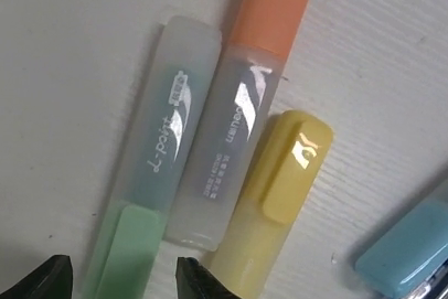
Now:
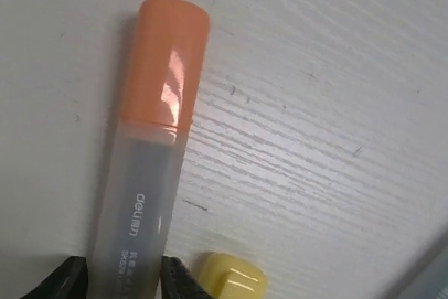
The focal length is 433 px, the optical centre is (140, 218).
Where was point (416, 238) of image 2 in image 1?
out of view
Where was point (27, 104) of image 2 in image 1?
out of view
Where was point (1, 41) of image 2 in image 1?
out of view
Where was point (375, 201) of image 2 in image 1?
[435, 86]
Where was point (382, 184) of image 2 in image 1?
[442, 72]
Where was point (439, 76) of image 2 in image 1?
out of view
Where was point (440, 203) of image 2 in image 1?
out of view
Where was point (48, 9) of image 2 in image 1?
out of view
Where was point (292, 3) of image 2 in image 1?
out of view
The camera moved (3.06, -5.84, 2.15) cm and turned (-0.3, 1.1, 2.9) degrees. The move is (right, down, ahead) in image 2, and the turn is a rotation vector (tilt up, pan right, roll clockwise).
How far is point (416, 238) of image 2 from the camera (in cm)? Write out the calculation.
Same point in image 1: out of view, so can't triangulate
Depth ~ 17.1 cm
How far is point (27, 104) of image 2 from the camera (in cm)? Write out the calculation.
Same point in image 1: out of view, so can't triangulate
Depth ~ 14.5 cm
